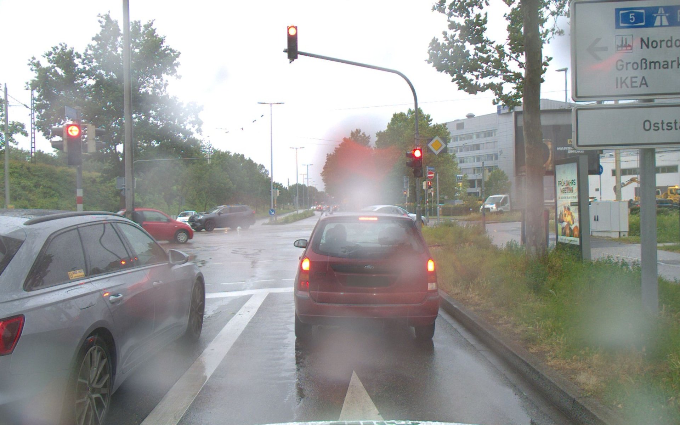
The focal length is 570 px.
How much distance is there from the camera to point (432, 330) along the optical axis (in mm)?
6037

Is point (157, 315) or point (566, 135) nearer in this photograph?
point (157, 315)

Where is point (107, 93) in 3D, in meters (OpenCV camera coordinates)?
(-24.56, -11.36, 58.96)

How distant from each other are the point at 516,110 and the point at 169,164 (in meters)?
55.3

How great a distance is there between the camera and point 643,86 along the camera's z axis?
672 cm

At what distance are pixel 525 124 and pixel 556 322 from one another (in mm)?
2338

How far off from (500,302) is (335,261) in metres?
3.19

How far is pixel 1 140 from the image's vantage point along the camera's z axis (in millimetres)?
45906

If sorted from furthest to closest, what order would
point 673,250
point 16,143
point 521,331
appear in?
point 16,143 → point 673,250 → point 521,331

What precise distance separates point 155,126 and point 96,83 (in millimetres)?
8289

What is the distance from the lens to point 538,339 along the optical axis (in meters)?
7.02

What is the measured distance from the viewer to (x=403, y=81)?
16633mm

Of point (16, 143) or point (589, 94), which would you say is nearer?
point (589, 94)

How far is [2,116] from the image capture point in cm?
4502

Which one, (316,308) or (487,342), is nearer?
(316,308)

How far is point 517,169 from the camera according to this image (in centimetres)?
707

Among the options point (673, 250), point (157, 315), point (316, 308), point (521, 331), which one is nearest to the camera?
point (157, 315)

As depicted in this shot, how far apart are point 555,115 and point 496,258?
567cm

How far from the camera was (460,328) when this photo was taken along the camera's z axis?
756 centimetres

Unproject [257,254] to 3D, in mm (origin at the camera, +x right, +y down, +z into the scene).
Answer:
(-941, 463, 6126)

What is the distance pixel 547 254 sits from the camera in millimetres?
10395

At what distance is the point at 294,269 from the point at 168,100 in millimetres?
61375

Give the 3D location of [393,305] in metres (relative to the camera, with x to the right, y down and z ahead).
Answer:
(0.50, 0.96, 5.99)
